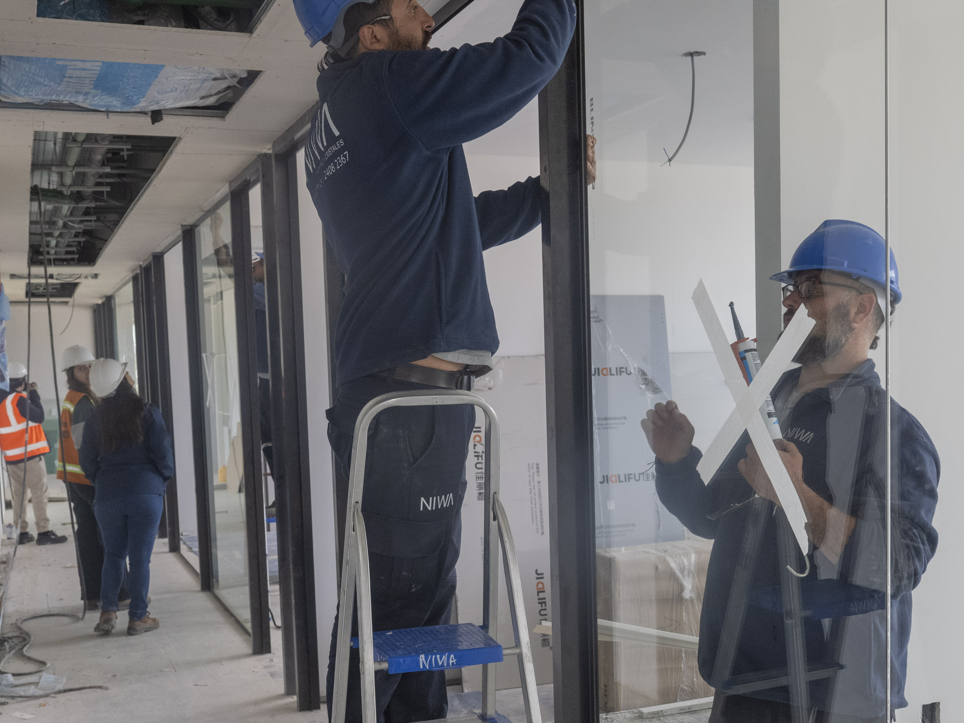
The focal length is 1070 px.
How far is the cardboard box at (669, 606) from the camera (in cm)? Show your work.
Opposite edges: (653, 543), (653, 705)
True span ≈ 34.6 cm
Span in pixels = 705 - 543 = 162 px
Depth = focal length * true span / span in pixels = 1070 * 34.6 / 162 = 228.5 cm
